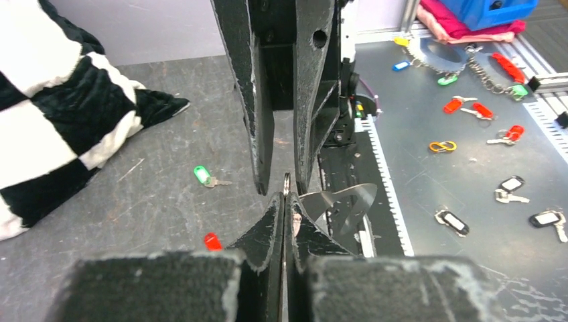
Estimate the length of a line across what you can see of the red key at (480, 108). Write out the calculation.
Physical span ≈ 4.9 cm
Endpoints: (473, 103), (492, 117)
Span in the image = √((492 - 473)² + (117 - 103)²) = 24 px
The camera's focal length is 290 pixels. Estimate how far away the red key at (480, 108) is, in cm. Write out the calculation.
Depth = focal length · physical span / span in the image = 290 · 4.9 / 24 = 59.2 cm
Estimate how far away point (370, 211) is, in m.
0.511
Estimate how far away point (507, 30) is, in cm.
77.0
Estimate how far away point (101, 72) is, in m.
0.575
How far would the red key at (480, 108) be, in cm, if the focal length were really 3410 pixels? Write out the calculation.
Depth = focal length · physical span / span in the image = 3410 · 4.9 / 24 = 696.2 cm
